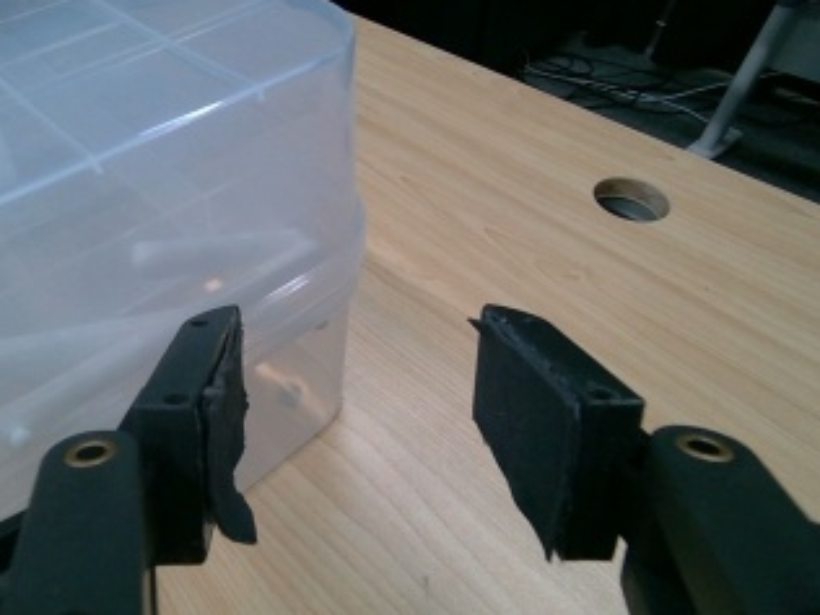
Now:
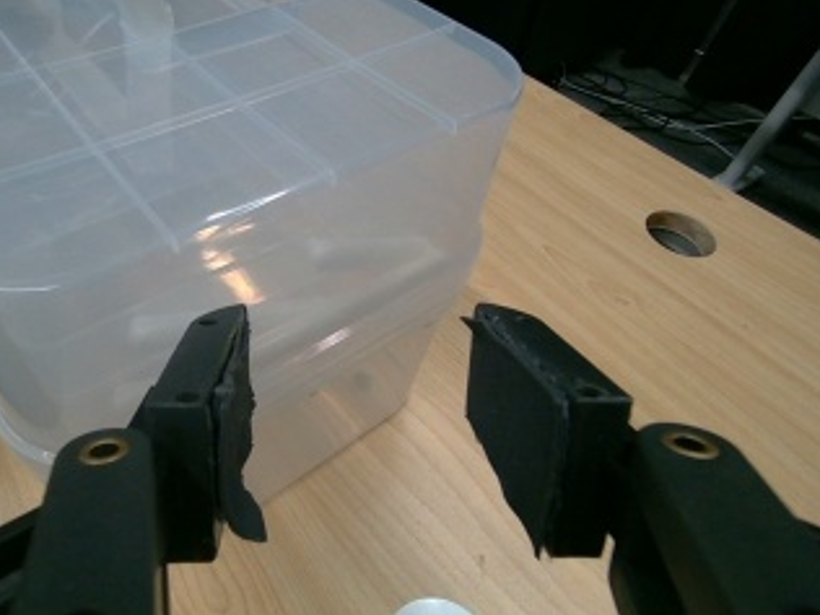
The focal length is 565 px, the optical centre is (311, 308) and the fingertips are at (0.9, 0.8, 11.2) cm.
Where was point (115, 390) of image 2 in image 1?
out of view
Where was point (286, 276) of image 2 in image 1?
[111, 289]
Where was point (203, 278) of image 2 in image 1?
out of view
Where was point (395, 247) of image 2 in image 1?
[253, 243]
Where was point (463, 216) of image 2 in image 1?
[336, 199]
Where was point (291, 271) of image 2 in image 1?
[116, 283]
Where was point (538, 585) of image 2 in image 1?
[489, 602]
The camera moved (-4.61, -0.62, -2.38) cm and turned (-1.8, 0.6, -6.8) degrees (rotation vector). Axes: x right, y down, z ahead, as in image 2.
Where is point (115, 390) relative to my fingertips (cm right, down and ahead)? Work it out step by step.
Same point in image 1: out of view, so can't triangulate
Depth by eye ~ 15.1 cm
Right of the camera = (x - centre x) * depth / focal length = (115 - 311) * 15.1 / 565 = -5.2 cm
Down from the camera = (y - centre y) * depth / focal length = (390 - 308) * 15.1 / 565 = 2.2 cm
From the fingertips = (right, down, depth) - fingertips = (-5.2, 2.2, 15.1) - (0.9, 0.8, 11.2) = (-6.1, 1.4, 3.9) cm
Between the fingers? no
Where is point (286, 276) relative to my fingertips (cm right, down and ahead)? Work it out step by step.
Same point in image 1: (111, 289)
Lens distortion: small
With the camera's turn undone = (111, 289) rotated by (1.8, -0.6, 6.8) degrees = (109, 247)
Parallax in x = 109 - 286 = -177 px
Pixels from centre = 109 - 311 = -202 px
Depth = (focal length * move right - pixels from centre * move ahead) / parallax = (565 * (-4.61) - (-202) * (-2.38)) / (-177) = (-2604.65 - 480.76) / (-177) = -3085.41 / (-177) = 17.4 cm
Right of the camera = (x - centre x) * depth / focal length = (286 - 311) * 17.4 / 565 = -0.8 cm
Down from the camera = (y - centre y) * depth / focal length = (276 - 308) * 17.4 / 565 = -1.0 cm
From the fingertips = (right, down, depth) - fingertips = (-0.8, -1.0, 17.4) - (0.9, 0.8, 11.2) = (-1.7, -1.8, 6.2) cm
Between the fingers? no
